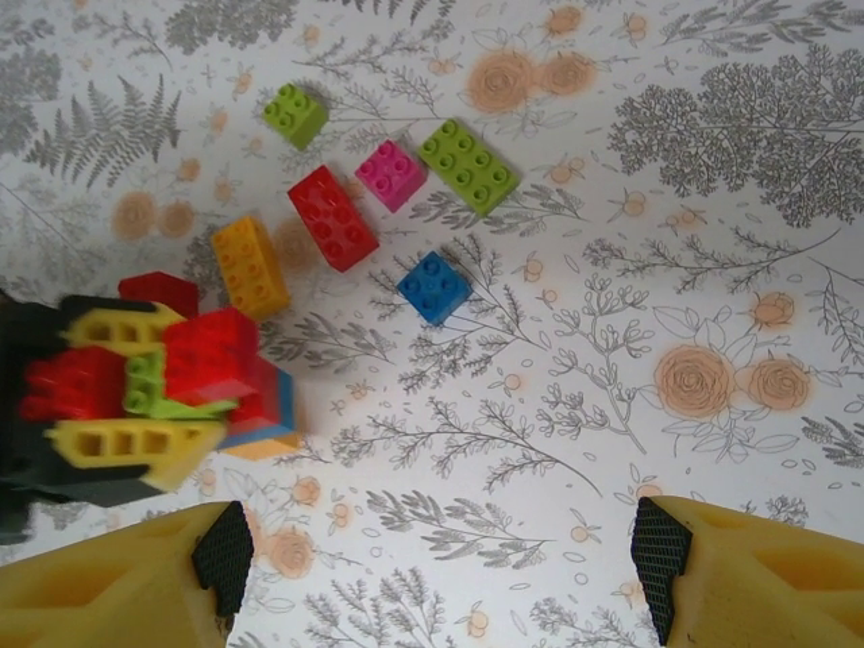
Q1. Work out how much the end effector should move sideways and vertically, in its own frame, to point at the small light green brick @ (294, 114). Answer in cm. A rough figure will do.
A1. Move 9 centimetres to the left and 5 centimetres up.

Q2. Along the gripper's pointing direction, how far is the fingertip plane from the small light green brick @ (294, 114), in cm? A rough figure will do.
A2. Estimated 31 centimetres.

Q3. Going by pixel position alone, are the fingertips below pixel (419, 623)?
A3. No.

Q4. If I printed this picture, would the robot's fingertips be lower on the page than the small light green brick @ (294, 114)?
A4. Yes.

